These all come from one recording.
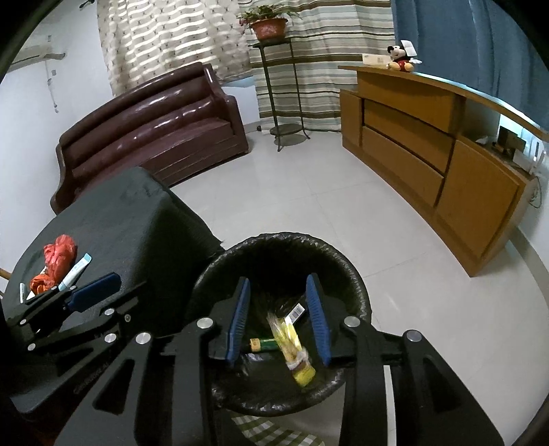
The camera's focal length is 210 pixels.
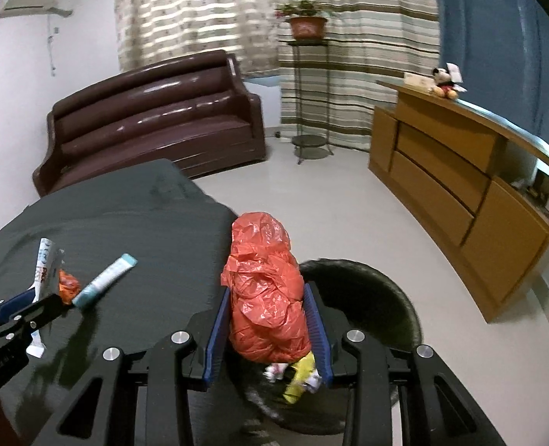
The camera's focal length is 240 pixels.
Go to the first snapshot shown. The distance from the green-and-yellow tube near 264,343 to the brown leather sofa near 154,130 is 200.0cm.
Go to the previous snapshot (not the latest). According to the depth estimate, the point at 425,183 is 77.5cm from the camera.
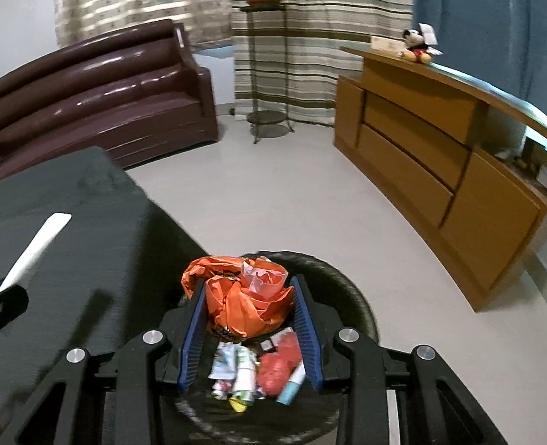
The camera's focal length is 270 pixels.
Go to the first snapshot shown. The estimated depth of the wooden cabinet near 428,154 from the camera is 68.9cm.
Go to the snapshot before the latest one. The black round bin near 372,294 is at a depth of 30.9cm.
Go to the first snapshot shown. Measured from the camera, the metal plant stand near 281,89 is 158.0cm away.
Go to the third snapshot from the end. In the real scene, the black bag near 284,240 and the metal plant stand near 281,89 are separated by 181.2cm, point to point.
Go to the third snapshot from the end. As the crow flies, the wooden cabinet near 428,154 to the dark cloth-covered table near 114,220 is 104.4cm.
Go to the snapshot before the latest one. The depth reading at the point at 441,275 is 84.0cm.
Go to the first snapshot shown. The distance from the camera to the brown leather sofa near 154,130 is 153.8cm.
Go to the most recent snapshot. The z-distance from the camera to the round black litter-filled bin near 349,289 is 29.4cm.
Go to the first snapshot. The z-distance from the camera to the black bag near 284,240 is 29.4cm.
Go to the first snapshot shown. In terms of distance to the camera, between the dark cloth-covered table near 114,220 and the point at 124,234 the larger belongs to the dark cloth-covered table near 114,220.
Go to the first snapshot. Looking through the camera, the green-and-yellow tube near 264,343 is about 29.0cm away.
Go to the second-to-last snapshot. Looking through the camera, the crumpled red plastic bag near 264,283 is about 10.6cm away.
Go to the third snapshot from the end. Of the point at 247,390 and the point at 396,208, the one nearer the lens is the point at 247,390.
